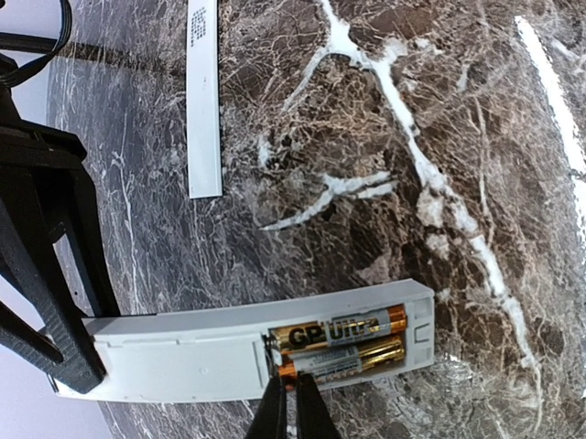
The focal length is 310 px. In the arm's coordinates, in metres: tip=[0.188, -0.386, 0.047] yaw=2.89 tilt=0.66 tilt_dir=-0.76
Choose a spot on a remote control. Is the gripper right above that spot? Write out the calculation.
Remote control: pixel (183, 352)
Going straight down, the gripper lands at: (355, 328)
Offset right in the picture ≈ -0.029 m
Offset up in the picture ≈ 0.012 m (measured parallel to the ground, though from here the point appears below the landing spot)
Picture right, in the arm's axes = (cos(yaw), sin(yaw)) = (cos(2.89), sin(2.89)) = (-0.969, 0.249)
Picture up, in the arm's axes = (-sin(yaw), cos(yaw)) = (-0.249, -0.969)
Move = offset right × picture right + offset up × picture up = -0.029 × (-0.969, 0.249) + 0.012 × (-0.249, -0.969) = (0.025, -0.019) m
Goal = tip + move = (0.188, -0.386) + (0.025, -0.019) = (0.213, -0.405) m
Length of the move = √(0.025² + (-0.019)²) = 0.031 m
Lined up (within 0.02 m)? 0.031 ≥ 0.02, so no
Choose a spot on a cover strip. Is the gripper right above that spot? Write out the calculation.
Cover strip: pixel (203, 101)
Going straight down, the gripper lands at: (355, 328)
Offset right in the picture ≈ -0.093 m
Offset up in the picture ≈ 0.116 m
Picture right, in the arm's axes = (cos(yaw), sin(yaw)) = (cos(2.89), sin(2.89)) = (-0.969, 0.249)
Picture up, in the arm's axes = (-sin(yaw), cos(yaw)) = (-0.249, -0.969)
Move = offset right × picture right + offset up × picture up = -0.093 × (-0.969, 0.249) + 0.116 × (-0.249, -0.969) = (0.061, -0.136) m
Goal = tip + move = (0.188, -0.386) + (0.061, -0.136) = (0.249, -0.522) m
Length of the move = √(0.061² + (-0.136)²) = 0.149 m
Lined up (within 0.02 m)? 0.149 ≥ 0.02, so no
